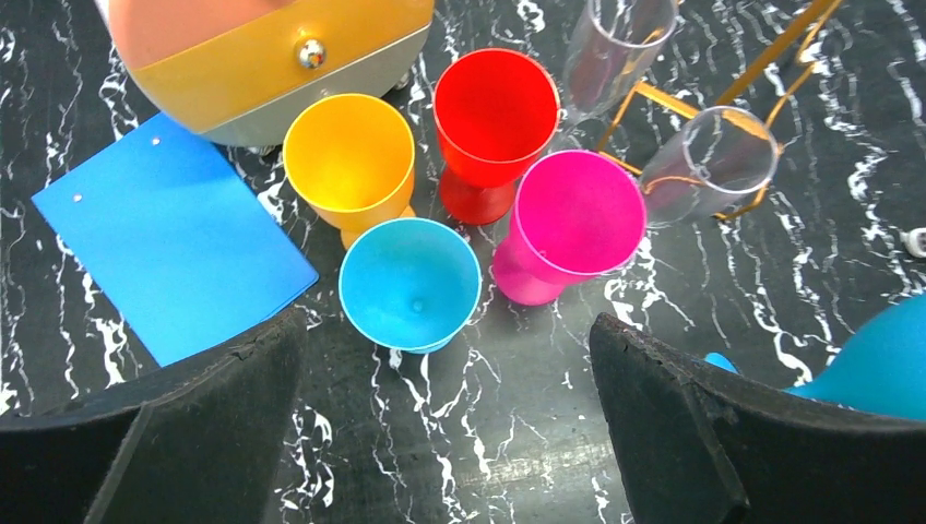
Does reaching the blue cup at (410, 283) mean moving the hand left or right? left
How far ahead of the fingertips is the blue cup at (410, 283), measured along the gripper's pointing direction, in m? 0.147
